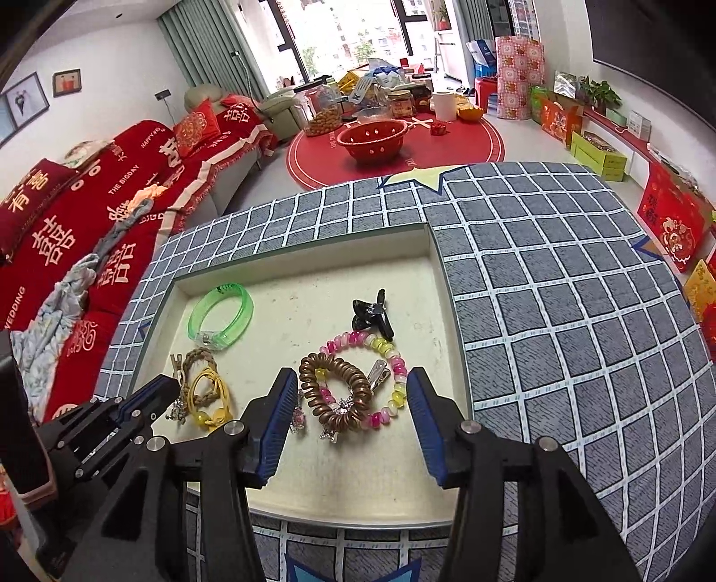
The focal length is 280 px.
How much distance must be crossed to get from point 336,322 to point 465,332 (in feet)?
0.328

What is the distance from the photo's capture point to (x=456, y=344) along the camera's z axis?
6.29 inches

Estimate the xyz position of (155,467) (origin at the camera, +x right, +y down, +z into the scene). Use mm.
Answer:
(-56, 47, 54)

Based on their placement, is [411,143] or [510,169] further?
[411,143]

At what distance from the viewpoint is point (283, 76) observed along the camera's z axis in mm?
2990

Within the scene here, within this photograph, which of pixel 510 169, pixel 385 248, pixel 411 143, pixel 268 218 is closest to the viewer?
pixel 385 248

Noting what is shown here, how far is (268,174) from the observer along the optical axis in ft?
6.023

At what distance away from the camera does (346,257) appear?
0.796ft

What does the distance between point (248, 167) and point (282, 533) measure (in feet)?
6.677

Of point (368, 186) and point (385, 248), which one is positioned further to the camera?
point (368, 186)

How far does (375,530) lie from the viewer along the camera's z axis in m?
0.124

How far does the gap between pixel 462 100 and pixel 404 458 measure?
104.0 cm

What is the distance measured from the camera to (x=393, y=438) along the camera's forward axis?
0.156 m

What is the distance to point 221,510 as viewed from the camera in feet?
0.149

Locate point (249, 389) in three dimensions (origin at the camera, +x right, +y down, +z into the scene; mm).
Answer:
(-81, 66, 202)

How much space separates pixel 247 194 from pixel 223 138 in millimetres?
456

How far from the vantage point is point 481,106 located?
5.853 ft

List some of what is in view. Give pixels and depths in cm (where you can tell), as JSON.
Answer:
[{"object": "checked desk", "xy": [560, 314], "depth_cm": 16.9}, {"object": "brown spiral hair tie", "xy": [337, 394]}, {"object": "cream tray", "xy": [313, 251], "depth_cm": 24.1}, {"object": "pink-and-yellow beaded bracelet", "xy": [384, 358]}]
